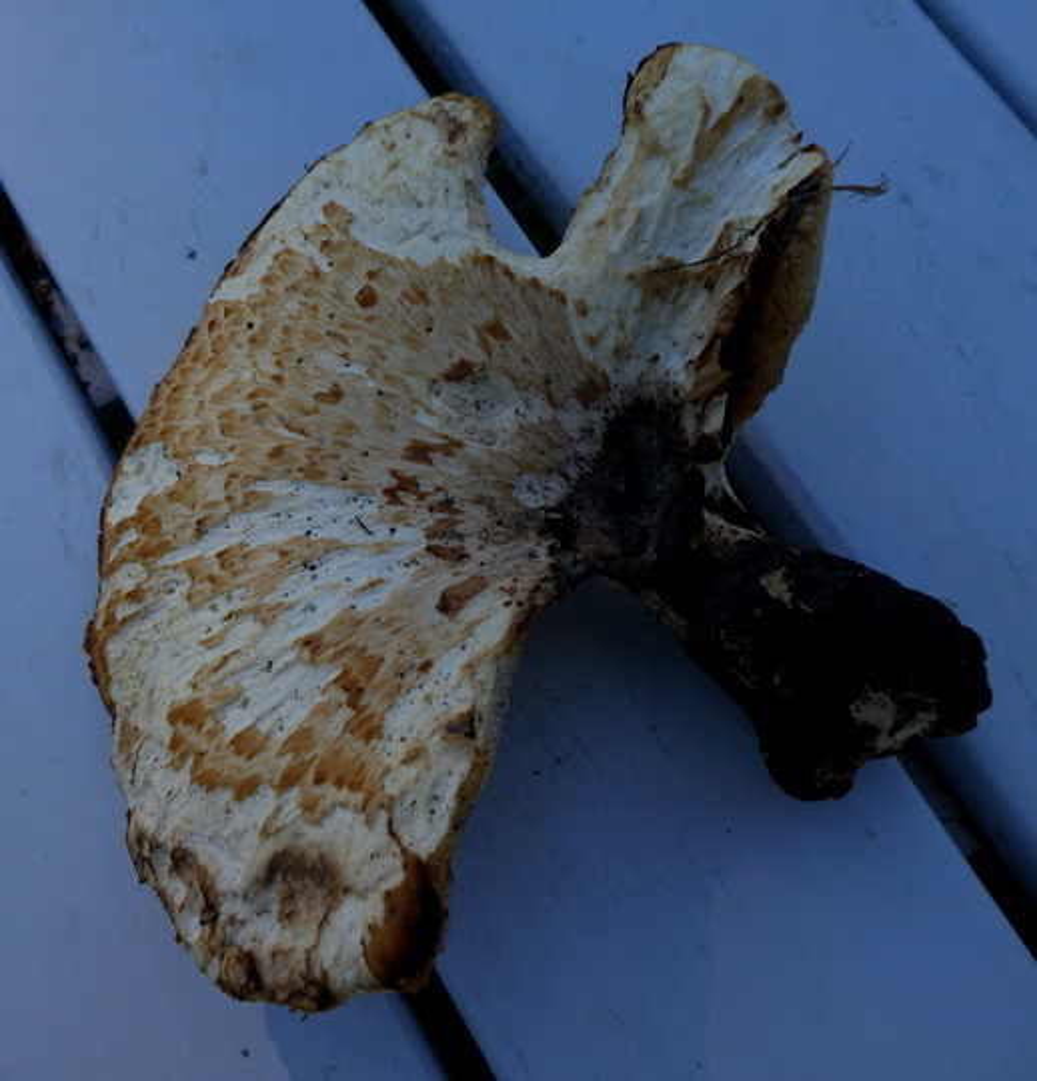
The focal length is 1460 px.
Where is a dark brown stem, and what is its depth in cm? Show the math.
Location: (819, 651)
Opposite edges: (655, 567), (971, 727)
Size in the image = sqrt((971 - 655)^2 + (727 - 567)^2) = 354 px
Physical size: about 8.5 cm
Depth = focal length * physical size / size in the image = 1460 * 8.5 / 354 = 35.1 cm
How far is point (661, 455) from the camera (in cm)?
35.7
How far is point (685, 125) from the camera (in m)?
0.34
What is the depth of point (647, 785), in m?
0.40
